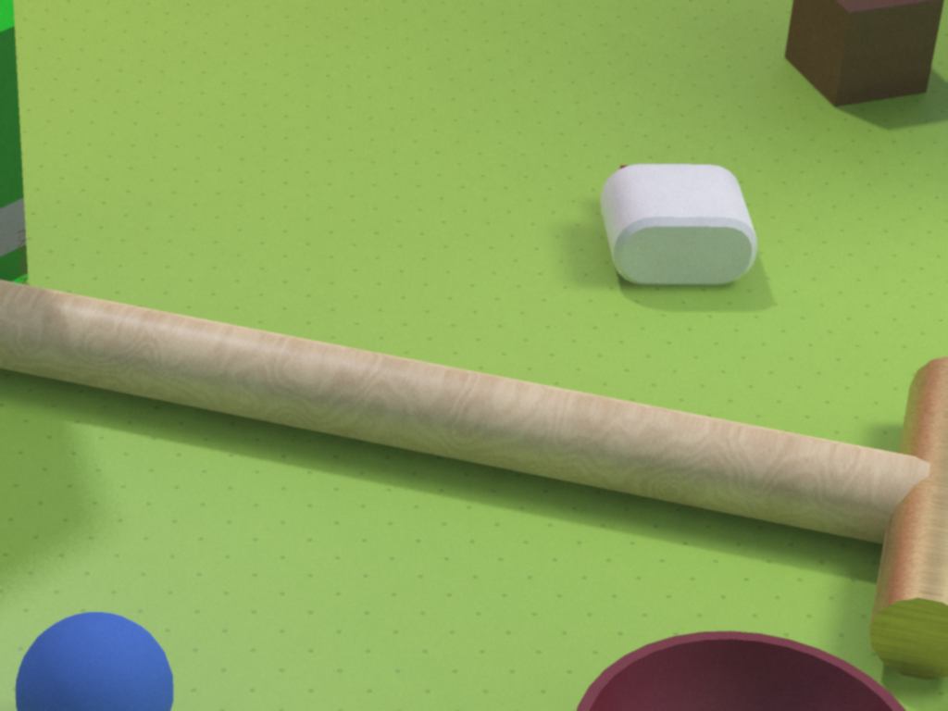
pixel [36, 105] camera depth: 832 mm
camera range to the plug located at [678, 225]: 750 mm
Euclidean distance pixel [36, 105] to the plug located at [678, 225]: 232 mm
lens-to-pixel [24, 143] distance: 811 mm
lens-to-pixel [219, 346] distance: 682 mm
